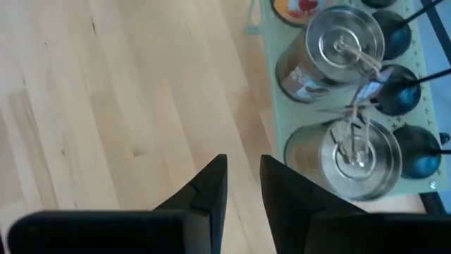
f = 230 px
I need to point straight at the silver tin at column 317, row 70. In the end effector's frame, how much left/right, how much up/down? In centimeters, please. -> right by 7.4, up by 3.0
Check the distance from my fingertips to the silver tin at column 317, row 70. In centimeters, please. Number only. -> 14.0
